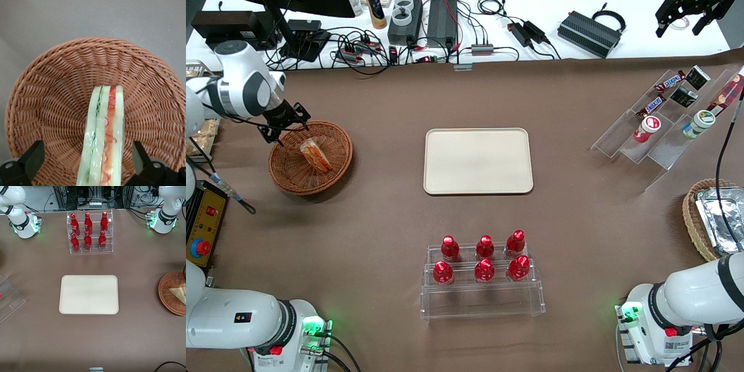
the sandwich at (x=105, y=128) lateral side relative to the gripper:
Right
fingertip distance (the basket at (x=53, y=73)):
5.4 in
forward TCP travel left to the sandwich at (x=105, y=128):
1.3 in
